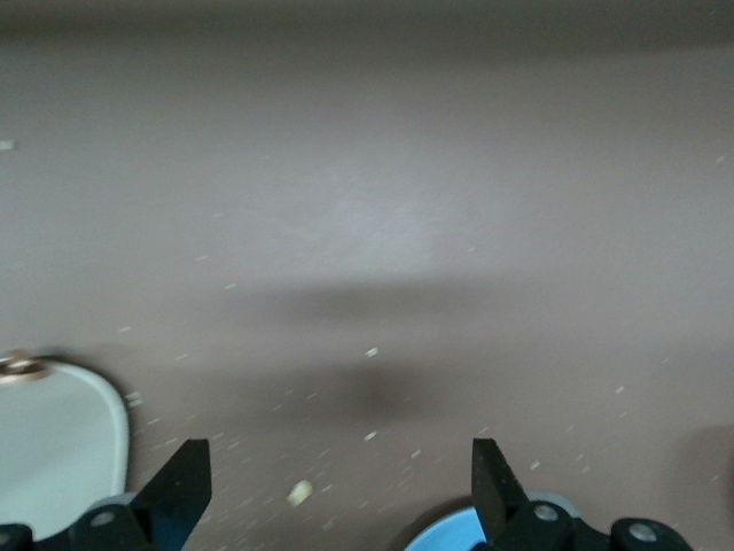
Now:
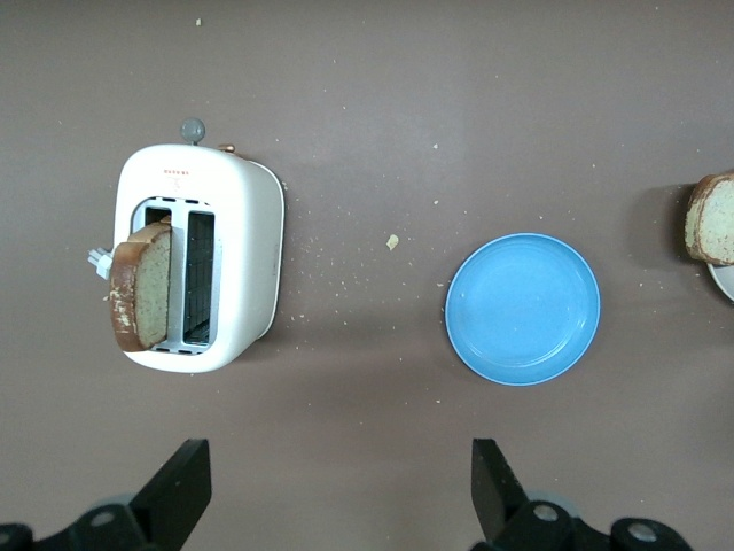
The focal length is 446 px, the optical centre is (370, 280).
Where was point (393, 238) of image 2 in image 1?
[304, 486]
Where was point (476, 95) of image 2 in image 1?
[438, 277]
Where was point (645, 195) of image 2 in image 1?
[699, 438]
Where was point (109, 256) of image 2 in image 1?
out of view
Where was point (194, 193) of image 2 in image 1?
out of view
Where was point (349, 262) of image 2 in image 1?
[232, 518]
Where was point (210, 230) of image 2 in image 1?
out of view
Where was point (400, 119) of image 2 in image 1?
[318, 308]
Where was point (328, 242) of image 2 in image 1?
hidden
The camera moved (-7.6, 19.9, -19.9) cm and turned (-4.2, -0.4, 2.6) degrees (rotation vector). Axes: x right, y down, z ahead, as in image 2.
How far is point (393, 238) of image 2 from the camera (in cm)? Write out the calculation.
In image 1: (304, 486)
Lens distortion: small
Without the rotation = (304, 486) rotated by (4.2, 0.4, -2.6) degrees = (318, 450)
Disparity in y = 450 - 238 = 212 px
Pixels from centre = 450 - 280 = 170 px
Depth = (focal length × move down - pixels from centre × move ahead) / disparity = (446 × 19.9 - 170 × (-19.9)) / 212 = (8875.4 - (-3383)) / 212 = 12258.4 / 212 = 57.8 cm
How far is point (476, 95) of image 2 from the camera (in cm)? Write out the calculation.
In image 1: (438, 277)
Lens distortion: small
Without the rotation = (438, 277) rotated by (4.2, 0.4, -2.6) degrees = (440, 241)
Disparity in y = 241 - 95 = 146 px
Pixels from centre = 241 - 280 = -39 px
Depth = (focal length × move down - pixels from centre × move ahead) / disparity = (446 × 19.9 - (-39) × (-19.9)) / 146 = (8875.4 - 776.1) / 146 = 8099.3 / 146 = 55.5 cm
